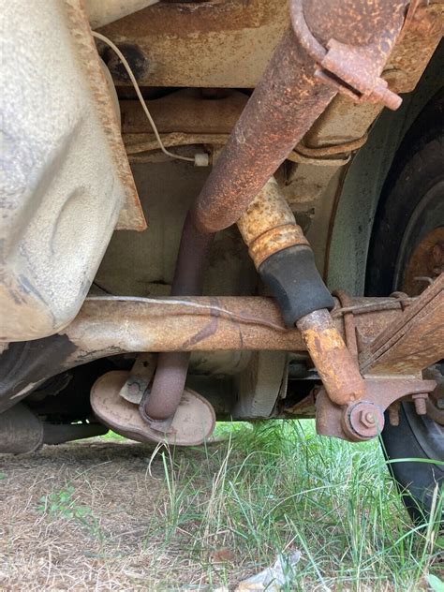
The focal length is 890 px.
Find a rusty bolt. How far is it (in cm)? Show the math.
Pixel: (362, 421)
Opposite edges: (343, 428), (383, 411)
Size in pixels = sqrt((383 - 343)**2 + (428 - 411)**2) = 43 px
Real size ~ 6.1 cm
Distance from the camera = focal length * real size / size in pixels = 890 * 6.1 / 43 = 126.3 cm
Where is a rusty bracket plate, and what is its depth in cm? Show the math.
Pixel: (365, 408)
Opposite edges: (317, 429), (434, 380)
Size in pixels = sqrt((434 - 317)**2 + (429 - 380)**2) = 127 px
Real size ~ 18.5 cm
Distance from the camera = focal length * real size / size in pixels = 890 * 18.5 / 127 = 129.6 cm
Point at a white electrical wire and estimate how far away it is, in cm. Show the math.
Pixel: (140, 96)
Opposite edges: (96, 31), (177, 159)
Size in pixels = sqrt((177 - 96)**2 + (159 - 31)**2) = 151 px
Real size ~ 18.6 cm
Distance from the camera = focal length * real size / size in pixels = 890 * 18.6 / 151 = 109.6 cm
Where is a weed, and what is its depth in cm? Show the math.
Pixel: (69, 510)
Opposite edges: (42, 495), (103, 535)
Size in pixels = sqrt((103 - 42)**2 + (535 - 495)**2) = 73 px
Real size ~ 11.9 cm
Distance from the camera = focal length * real size / size in pixels = 890 * 11.9 / 73 = 145.1 cm
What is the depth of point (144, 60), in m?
1.161
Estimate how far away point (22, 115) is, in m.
0.921
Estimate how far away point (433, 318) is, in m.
1.221
